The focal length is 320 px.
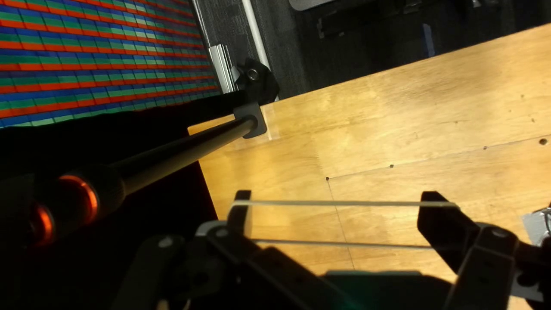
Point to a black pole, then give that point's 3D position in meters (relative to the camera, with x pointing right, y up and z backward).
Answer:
(185, 150), at (-0.093, 0.006, -0.320)

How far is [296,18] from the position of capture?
3.921 ft

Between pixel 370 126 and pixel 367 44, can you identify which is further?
pixel 367 44

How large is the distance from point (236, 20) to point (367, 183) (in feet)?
3.273

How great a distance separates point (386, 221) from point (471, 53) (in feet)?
0.901

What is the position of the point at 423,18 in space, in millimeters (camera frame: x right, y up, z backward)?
(508, 477, -1090)

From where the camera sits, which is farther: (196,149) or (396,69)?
(396,69)

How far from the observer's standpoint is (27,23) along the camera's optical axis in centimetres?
55.3

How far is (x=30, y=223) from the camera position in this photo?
0.168 m

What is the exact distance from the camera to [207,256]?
0.110m

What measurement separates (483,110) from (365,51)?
79.3cm

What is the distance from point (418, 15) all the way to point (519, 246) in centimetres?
118.0

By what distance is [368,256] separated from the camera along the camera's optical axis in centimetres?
53.6

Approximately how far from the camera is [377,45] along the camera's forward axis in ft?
3.770

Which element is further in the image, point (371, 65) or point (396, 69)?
point (371, 65)

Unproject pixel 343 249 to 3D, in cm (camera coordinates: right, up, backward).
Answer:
(11.6, -15.9, -54.5)

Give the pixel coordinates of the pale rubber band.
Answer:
(336,203)

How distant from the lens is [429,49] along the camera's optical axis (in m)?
1.111

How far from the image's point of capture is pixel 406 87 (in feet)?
1.517
